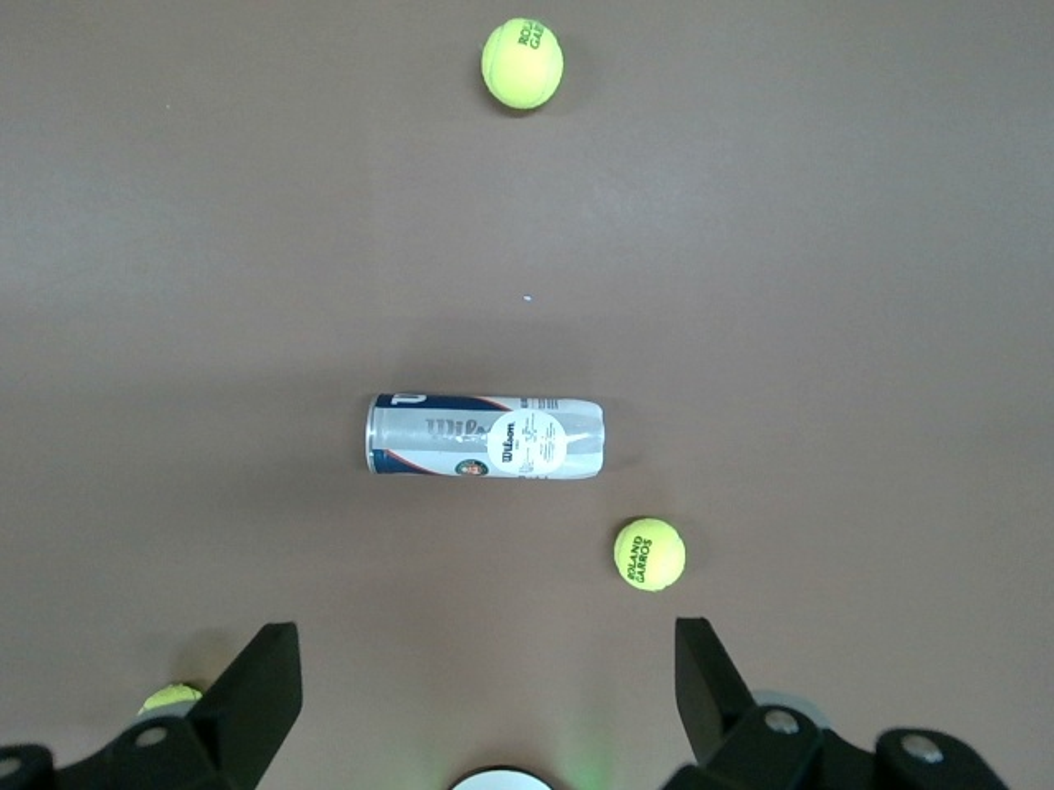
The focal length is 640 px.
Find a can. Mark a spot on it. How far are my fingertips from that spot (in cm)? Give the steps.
Where the fingertips would meet: pixel (489, 629), depth ≈ 16.4 cm
Can: pixel (419, 435), depth ≈ 56.2 cm
Forward = object depth − fingertip depth = 56.2 − 16.4 = 39.8 cm
Right of the fingertips ≈ -8.8 cm
Down from the fingertips ≈ -2.7 cm
Straight-line distance = √(forward² + right² + down²) = √(39.8² + (-8.8)² + (-2.7)²) = 40.9 cm
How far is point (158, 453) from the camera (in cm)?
63.4
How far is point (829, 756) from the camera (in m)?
0.100
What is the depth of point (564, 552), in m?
0.661
